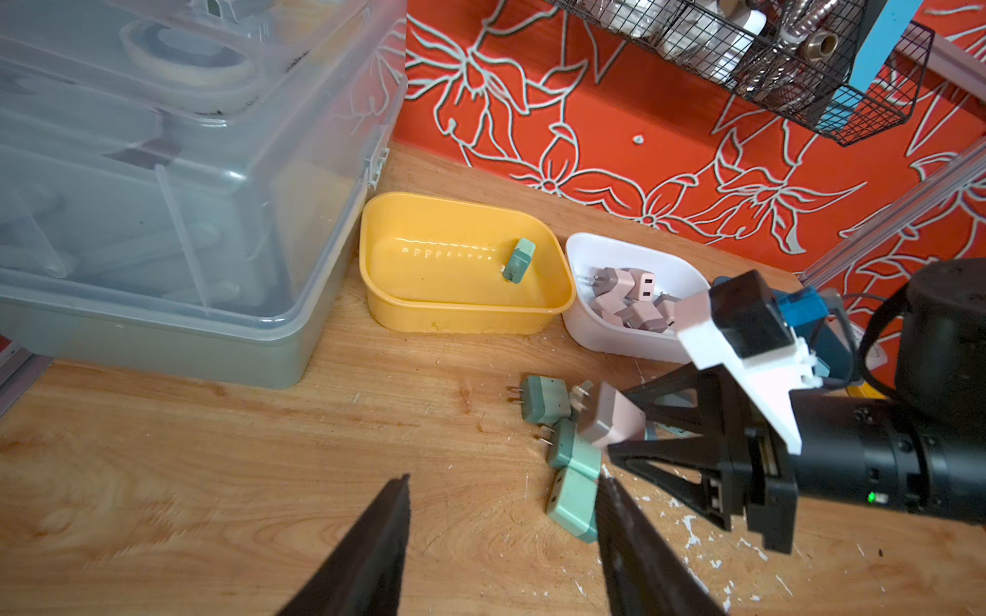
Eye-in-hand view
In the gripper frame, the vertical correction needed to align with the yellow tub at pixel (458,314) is 8.5 cm down.
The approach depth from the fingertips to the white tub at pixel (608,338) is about 28.6 cm.
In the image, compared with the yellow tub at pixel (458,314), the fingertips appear lower.
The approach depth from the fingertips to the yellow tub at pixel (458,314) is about 24.5 cm.
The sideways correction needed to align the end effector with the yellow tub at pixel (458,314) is 4.0 cm left.
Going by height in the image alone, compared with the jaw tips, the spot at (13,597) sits lower.
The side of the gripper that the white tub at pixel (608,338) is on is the right.
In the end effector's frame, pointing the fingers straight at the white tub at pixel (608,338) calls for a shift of 13.2 cm right and 13.9 cm down.
